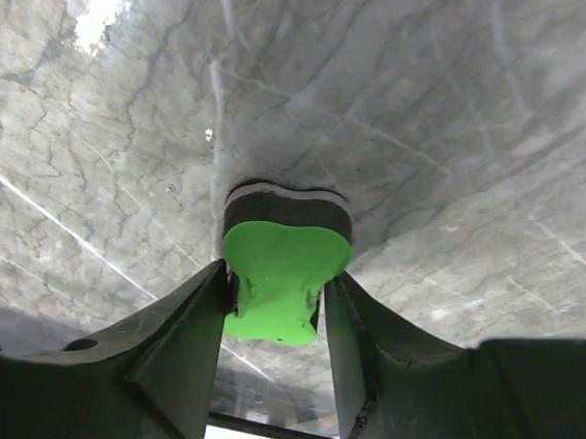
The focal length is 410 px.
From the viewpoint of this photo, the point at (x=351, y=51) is 9 centimetres away.
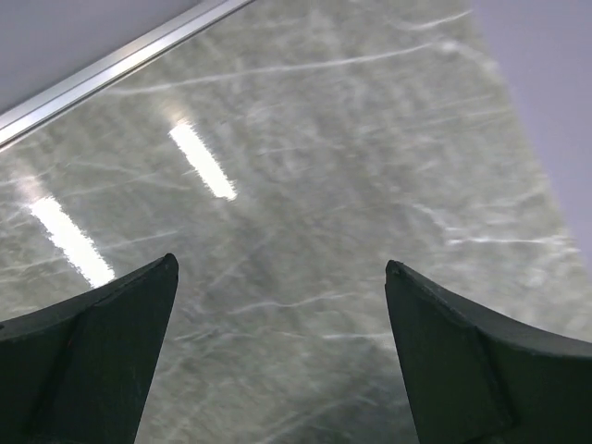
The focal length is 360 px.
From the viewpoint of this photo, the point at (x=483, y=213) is 42 centimetres away.
